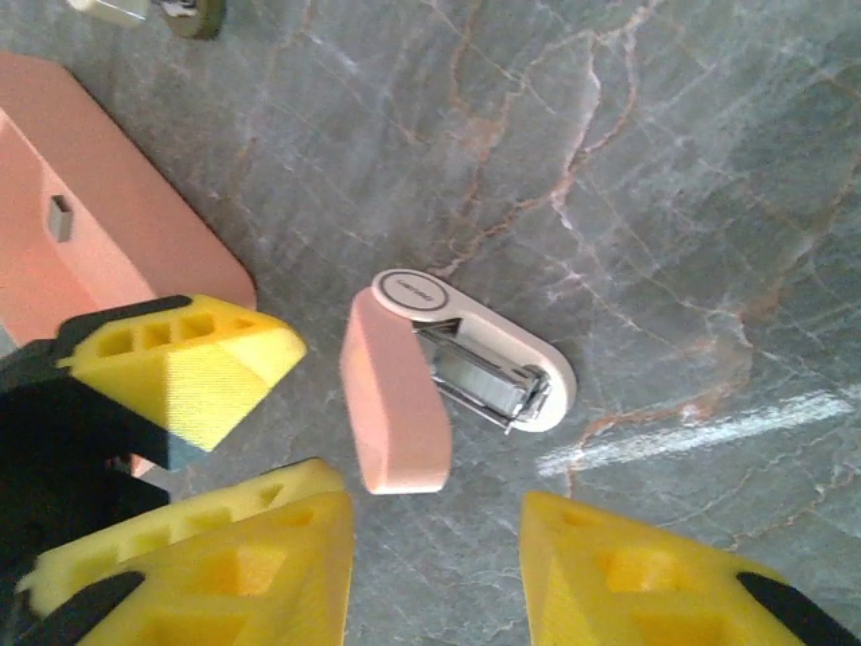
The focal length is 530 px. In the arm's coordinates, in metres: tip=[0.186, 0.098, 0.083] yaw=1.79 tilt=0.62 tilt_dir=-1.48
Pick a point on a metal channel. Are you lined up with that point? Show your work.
Metal channel: pixel (491, 380)
Spot straight below the gripper: (585, 365)
Gap right in the image ~ -0.021 m
Gap up in the image ~ -0.004 m
Image right, in the arm's axes = (cos(yaw), sin(yaw)) = (cos(1.79), sin(1.79)) = (-0.217, 0.976)
Image up, in the arm's axes = (-sin(yaw), cos(yaw)) = (-0.976, -0.217)
Move = gap right * image right + gap up * image up = -0.021 * (-0.217, 0.976) + (-0.004) * (-0.976, -0.217) = (0.008, -0.020) m
Goal = tip + move = (0.186, 0.098) + (0.008, -0.020) = (0.194, 0.078) m
Length of the move = sqrt(0.008**2 + (-0.020)**2) = 0.022 m
Lined up (within 0.02 m)? 0.022 >= 0.02, so no
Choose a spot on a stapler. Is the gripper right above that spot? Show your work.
Stapler: pixel (458, 370)
Spot straight below the gripper: (585, 365)
Gap right in the image ~ -0.033 m
Gap up in the image ~ -0.004 m
Image right, in the arm's axes = (cos(yaw), sin(yaw)) = (cos(1.79), sin(1.79)) = (-0.217, 0.976)
Image up, in the arm's axes = (-sin(yaw), cos(yaw)) = (-0.976, -0.217)
Move = gap right * image right + gap up * image up = -0.033 * (-0.217, 0.976) + (-0.004) * (-0.976, -0.217) = (0.011, -0.031) m
Goal = tip + move = (0.186, 0.098) + (0.011, -0.031) = (0.197, 0.067) m
Length of the move = sqrt(0.011**2 + (-0.031)**2) = 0.033 m
Lined up (within 0.02 m)? 0.033 >= 0.02, so no
